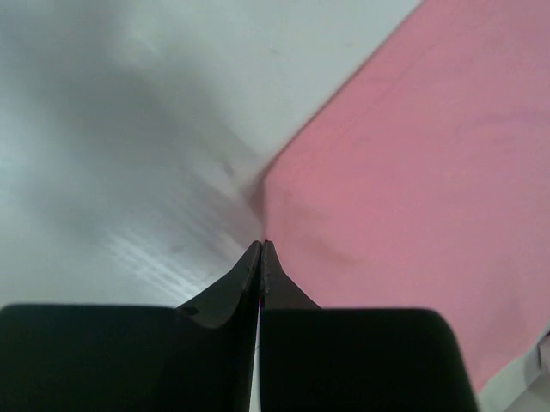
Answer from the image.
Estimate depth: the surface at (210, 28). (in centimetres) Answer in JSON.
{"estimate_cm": 13.9}
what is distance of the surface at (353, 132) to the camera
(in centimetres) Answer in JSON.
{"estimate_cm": 19.8}
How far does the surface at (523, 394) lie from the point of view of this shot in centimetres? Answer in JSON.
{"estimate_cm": 76.4}
